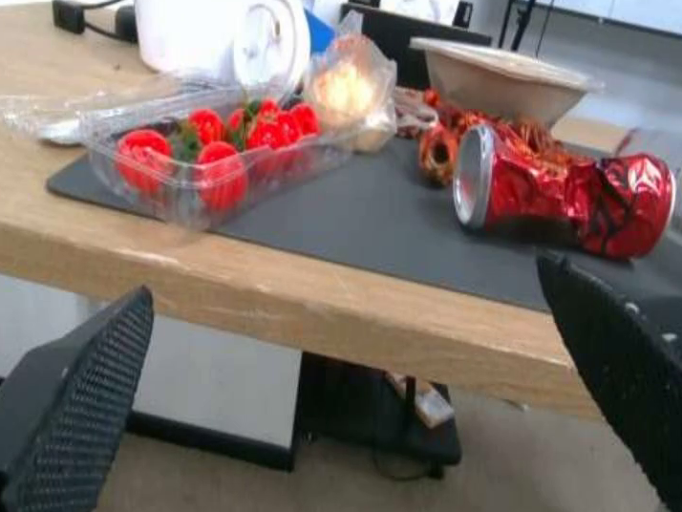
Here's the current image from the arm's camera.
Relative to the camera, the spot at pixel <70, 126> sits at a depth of 29.1 cm.
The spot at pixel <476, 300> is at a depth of 24.3 cm.
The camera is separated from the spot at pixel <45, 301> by 95.9 cm.
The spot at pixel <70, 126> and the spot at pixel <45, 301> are 82.6 cm apart.
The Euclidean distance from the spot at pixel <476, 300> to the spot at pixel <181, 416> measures 95.0 cm.
